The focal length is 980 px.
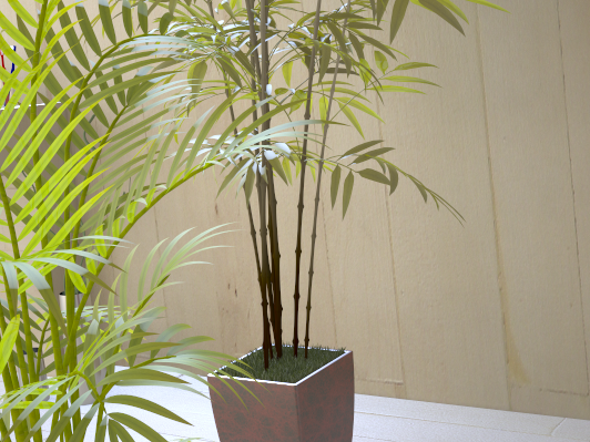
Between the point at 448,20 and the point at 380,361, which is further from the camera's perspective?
the point at 380,361

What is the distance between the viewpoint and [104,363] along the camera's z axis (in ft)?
3.75

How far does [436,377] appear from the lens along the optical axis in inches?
91.6

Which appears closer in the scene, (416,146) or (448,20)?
(448,20)

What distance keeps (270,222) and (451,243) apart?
56 centimetres

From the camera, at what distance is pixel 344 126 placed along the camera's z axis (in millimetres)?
2330

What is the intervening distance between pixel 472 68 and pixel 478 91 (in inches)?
2.1

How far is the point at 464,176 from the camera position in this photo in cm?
219

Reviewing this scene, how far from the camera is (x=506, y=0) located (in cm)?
205

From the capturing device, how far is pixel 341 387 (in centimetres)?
187

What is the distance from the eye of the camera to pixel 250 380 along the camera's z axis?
179 cm

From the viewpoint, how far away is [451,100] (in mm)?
2165

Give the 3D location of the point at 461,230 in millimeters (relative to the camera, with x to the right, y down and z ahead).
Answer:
(376, 22, 2214)

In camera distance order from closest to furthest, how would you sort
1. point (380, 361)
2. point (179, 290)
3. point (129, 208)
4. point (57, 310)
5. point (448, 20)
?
point (57, 310), point (129, 208), point (448, 20), point (380, 361), point (179, 290)

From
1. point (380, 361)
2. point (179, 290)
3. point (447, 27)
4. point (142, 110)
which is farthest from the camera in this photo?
point (179, 290)

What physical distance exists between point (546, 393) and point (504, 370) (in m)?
0.10

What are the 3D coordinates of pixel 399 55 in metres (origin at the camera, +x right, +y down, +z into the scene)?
(0.24, -0.38, 2.21)

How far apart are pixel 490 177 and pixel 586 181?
21 cm

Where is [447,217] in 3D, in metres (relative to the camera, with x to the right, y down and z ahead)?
(0.35, -0.01, 2.23)

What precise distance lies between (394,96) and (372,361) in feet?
2.14

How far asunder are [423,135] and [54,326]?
1.16 m

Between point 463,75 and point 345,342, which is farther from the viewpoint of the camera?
point 345,342

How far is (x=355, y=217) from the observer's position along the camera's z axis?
7.75ft
